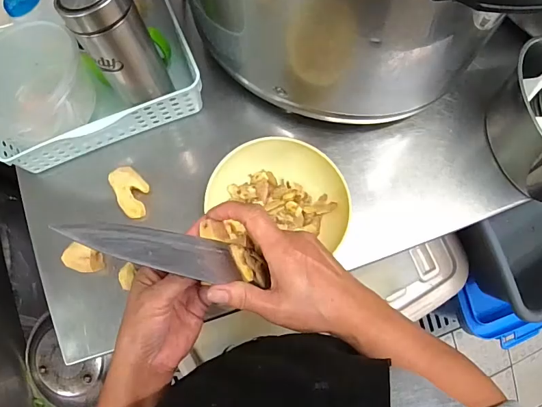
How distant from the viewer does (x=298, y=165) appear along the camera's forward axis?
0.493 m

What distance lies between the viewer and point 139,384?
316 millimetres

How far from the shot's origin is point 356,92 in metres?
0.490

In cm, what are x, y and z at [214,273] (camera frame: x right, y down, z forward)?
(-4.3, 5.3, 31.4)

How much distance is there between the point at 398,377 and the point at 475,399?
12.7cm

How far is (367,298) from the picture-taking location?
1.091 feet

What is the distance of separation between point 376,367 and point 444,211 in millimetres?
295

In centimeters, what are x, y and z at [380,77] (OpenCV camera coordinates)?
(12.9, -14.8, 46.1)

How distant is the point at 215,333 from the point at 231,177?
268 mm

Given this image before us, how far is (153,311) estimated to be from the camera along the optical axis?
0.312m

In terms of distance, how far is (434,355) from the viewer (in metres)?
0.334

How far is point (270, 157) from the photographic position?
49.0cm

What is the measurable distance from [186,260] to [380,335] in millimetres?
168

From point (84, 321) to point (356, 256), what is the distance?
340 mm

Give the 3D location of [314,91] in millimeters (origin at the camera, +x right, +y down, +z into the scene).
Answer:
(55, -135, 495)

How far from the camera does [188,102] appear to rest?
47.9 centimetres

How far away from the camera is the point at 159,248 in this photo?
291 millimetres
